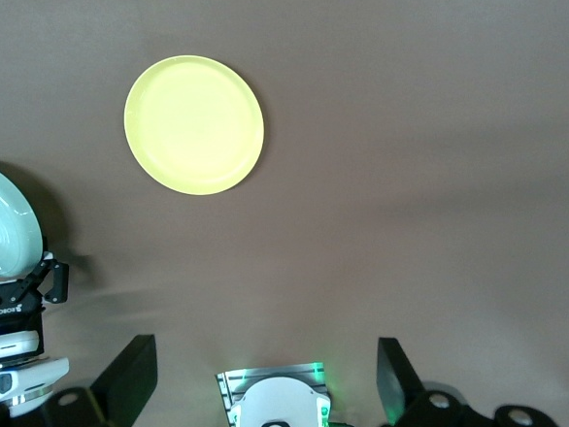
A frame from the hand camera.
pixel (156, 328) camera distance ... 65.0 cm
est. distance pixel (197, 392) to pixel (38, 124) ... 52.4 cm
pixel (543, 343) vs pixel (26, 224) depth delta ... 14.2 cm
